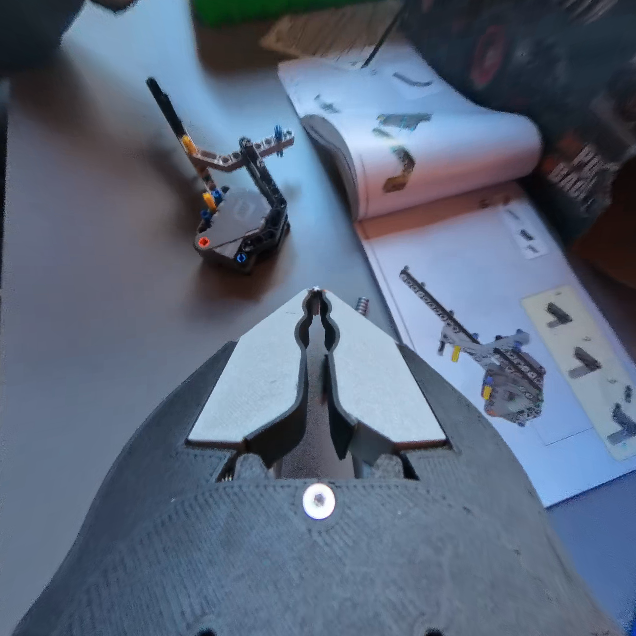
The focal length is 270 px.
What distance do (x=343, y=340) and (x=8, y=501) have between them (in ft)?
0.701

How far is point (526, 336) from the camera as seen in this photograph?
169 millimetres

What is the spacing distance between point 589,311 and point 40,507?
1.147ft

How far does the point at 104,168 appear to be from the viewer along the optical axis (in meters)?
0.216

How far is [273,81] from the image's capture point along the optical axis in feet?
0.791

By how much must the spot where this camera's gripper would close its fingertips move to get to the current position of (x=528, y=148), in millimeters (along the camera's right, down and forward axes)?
(137, -96, 21)

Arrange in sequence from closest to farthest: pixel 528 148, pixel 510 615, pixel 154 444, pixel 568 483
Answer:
1. pixel 510 615
2. pixel 154 444
3. pixel 568 483
4. pixel 528 148

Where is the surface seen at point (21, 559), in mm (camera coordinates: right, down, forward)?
(-158, 129, 142)

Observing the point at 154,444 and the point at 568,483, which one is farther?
the point at 568,483

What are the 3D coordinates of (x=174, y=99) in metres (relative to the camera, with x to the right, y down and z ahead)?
(-0.128, -0.194, 0.237)

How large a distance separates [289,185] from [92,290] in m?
0.161

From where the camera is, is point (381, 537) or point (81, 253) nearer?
point (381, 537)

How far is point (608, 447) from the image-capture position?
0.150 meters

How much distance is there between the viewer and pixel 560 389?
160 millimetres

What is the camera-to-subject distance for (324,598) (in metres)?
0.039

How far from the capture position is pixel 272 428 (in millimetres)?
67

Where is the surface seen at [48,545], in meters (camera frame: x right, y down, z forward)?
(-0.146, 0.123, 0.144)

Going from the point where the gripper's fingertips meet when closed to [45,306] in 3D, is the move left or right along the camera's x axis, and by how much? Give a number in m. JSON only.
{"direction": "left", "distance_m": 0.187}

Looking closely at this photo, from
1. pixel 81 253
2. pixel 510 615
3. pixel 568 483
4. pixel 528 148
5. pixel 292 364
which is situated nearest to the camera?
pixel 510 615

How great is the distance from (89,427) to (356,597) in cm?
18.9

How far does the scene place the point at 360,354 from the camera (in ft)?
0.298

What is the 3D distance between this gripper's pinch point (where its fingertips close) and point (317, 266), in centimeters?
4.2

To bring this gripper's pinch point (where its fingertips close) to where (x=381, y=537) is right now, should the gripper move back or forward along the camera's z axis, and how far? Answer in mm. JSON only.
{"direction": "back", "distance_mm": 108}

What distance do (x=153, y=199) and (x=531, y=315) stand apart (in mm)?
283

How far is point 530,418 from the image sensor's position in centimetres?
15.5

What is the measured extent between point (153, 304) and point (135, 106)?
7.53 inches

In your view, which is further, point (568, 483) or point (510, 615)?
point (568, 483)
